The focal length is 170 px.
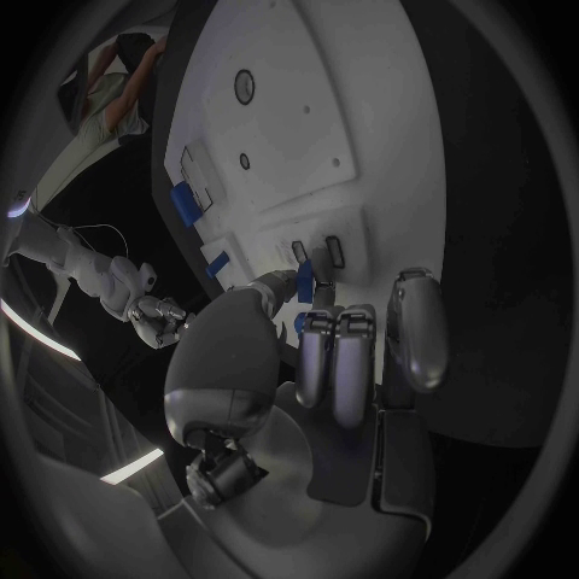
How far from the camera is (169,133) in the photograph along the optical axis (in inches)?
6.87

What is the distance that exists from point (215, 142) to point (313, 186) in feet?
0.413

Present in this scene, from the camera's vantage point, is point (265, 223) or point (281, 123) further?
point (265, 223)

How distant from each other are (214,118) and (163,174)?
0.290 meters

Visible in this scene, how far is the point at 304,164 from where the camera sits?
98 millimetres

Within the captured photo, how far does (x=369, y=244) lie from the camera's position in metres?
0.110

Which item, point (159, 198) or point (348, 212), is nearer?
point (348, 212)

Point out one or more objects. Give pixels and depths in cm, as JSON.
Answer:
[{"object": "board", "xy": [302, 134], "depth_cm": 8.6}]

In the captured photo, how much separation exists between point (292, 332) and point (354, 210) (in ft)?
0.714

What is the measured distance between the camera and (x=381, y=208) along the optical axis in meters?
0.091

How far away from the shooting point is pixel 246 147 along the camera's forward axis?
11.4cm

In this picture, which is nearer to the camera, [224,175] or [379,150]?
[379,150]

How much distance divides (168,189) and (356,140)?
0.426 m

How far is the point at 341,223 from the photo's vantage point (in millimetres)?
108

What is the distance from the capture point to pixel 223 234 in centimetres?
24.0

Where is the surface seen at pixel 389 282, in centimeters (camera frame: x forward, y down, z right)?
(11.7, -0.5, 7.6)

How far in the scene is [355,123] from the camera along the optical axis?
0.071 meters

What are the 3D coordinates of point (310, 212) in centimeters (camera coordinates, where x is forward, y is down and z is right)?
(12.8, -5.1, 1.5)
